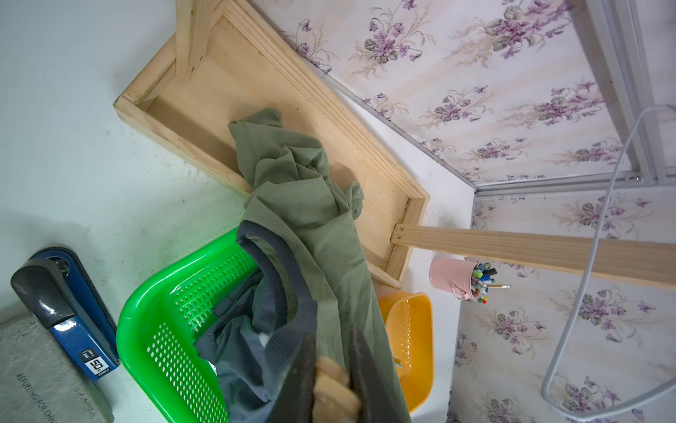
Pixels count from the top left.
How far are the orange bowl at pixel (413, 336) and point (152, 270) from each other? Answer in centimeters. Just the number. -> 58.5
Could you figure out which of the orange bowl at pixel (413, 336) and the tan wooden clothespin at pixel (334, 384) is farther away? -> orange bowl
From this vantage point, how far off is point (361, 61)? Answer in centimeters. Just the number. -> 48.2
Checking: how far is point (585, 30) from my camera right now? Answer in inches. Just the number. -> 13.7
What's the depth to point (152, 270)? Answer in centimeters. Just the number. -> 33.3
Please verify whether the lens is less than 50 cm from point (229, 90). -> Yes
